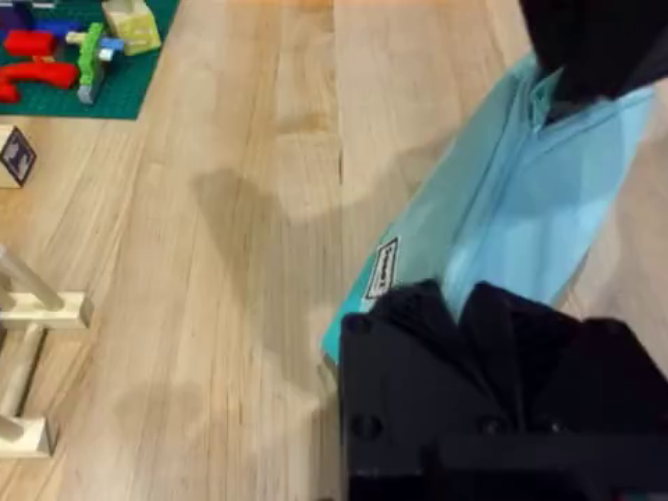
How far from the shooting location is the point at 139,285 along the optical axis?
0.966 feet

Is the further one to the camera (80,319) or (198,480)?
(80,319)

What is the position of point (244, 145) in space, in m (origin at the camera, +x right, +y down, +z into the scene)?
(-0.063, -0.074, 0.356)

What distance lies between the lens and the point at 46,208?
32.3 centimetres

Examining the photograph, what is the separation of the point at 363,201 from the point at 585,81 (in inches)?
5.90

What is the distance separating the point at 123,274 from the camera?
298 millimetres

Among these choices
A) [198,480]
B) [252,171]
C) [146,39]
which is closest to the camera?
[198,480]

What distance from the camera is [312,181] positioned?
339 millimetres

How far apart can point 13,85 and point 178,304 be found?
237mm

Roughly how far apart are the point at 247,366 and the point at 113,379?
0.070m

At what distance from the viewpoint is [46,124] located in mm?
364

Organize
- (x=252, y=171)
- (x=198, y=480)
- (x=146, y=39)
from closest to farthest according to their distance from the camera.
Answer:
(x=198, y=480)
(x=252, y=171)
(x=146, y=39)

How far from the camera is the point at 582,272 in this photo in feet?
1.000

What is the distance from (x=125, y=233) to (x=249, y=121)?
0.120 m

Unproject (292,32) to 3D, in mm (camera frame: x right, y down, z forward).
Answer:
(-35, -183, 428)

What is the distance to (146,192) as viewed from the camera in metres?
0.332

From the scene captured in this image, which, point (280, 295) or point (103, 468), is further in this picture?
point (280, 295)

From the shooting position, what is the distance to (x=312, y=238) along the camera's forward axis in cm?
31.4

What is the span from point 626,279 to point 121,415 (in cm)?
29.3

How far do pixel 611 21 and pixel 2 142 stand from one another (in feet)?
1.090

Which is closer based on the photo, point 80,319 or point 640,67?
point 640,67

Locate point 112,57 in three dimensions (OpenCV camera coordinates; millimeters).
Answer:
(-174, -151, 399)

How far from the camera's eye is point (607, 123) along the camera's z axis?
24.3cm
